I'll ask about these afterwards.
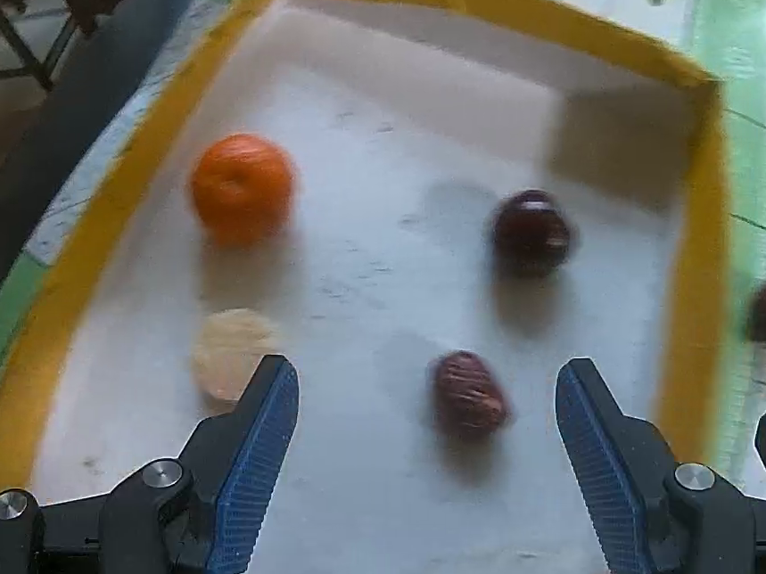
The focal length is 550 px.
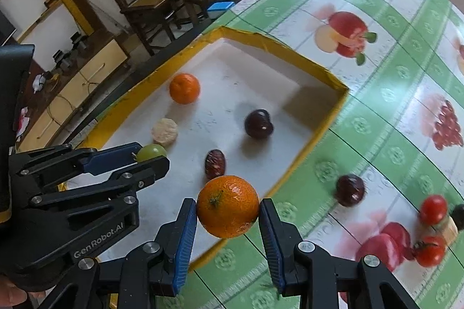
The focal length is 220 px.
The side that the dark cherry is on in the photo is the right.
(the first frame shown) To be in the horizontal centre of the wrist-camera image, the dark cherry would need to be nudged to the left.
